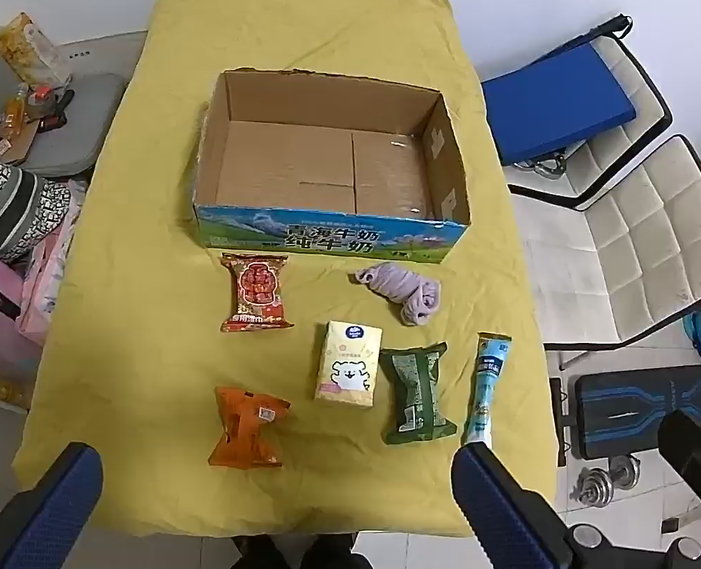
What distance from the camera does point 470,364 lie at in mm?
530

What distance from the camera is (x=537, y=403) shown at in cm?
52.6

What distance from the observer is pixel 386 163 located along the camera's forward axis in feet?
2.14

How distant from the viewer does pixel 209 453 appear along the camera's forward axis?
0.43 m

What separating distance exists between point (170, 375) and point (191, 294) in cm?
10.8

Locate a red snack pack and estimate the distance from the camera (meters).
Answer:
[257, 293], 0.508 meters

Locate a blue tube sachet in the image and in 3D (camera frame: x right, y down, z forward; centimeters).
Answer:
(487, 387), at (17.2, 12.2, 49.7)

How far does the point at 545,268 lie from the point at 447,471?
706 millimetres

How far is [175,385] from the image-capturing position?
45.6 cm

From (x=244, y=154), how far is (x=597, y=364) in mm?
1398

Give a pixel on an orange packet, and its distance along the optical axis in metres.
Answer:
(246, 430), 0.423 metres

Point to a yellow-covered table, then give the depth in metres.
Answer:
(145, 264), 0.517 metres

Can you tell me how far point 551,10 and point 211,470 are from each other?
4.461 ft

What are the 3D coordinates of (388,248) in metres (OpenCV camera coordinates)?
(0.050, -0.047, 0.554)

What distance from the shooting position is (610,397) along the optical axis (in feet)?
4.07

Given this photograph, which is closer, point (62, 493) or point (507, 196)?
point (62, 493)

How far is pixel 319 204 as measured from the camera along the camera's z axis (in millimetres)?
600

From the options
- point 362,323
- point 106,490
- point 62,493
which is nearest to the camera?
point 62,493

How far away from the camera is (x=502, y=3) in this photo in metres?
0.96

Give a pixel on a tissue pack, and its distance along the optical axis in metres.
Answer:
[347,364], 0.469 metres

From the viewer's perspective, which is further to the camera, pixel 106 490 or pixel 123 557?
pixel 123 557

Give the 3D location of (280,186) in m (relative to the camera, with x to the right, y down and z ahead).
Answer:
(-0.098, -0.144, 0.602)

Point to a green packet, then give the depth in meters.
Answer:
[415, 394], 0.459 meters
